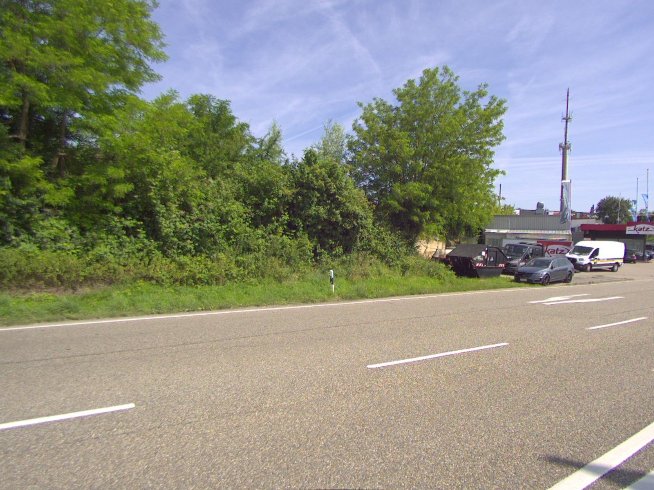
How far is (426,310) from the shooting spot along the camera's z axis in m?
10.8

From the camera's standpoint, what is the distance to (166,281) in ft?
44.2

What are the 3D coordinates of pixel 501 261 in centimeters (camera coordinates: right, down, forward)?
(1082, 99, 2447)

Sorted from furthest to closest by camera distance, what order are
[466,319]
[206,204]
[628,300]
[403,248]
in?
[403,248]
[206,204]
[628,300]
[466,319]

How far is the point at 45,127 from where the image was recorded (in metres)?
15.1

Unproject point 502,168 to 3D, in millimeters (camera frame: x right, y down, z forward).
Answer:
(10383, -4392, 23480)

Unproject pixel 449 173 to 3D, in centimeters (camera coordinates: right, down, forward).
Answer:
(654, -365, 2118)

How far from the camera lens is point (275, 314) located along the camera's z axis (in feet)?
32.7

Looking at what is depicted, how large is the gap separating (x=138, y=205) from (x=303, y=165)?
6.82 meters

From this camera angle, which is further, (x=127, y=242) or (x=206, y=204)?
(x=206, y=204)

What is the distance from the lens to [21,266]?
11.9 metres

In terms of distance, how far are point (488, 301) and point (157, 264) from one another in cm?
1122

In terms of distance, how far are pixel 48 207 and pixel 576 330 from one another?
15.9 metres

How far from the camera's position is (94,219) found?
587 inches

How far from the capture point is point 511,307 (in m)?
11.6

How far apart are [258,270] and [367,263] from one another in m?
5.50

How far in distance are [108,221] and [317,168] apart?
325 inches

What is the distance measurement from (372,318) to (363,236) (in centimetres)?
1102

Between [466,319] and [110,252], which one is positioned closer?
[466,319]

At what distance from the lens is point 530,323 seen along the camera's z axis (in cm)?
877

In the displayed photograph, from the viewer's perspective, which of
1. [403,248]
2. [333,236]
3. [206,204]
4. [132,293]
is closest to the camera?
[132,293]

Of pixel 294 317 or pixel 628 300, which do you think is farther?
pixel 628 300

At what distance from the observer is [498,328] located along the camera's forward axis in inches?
326
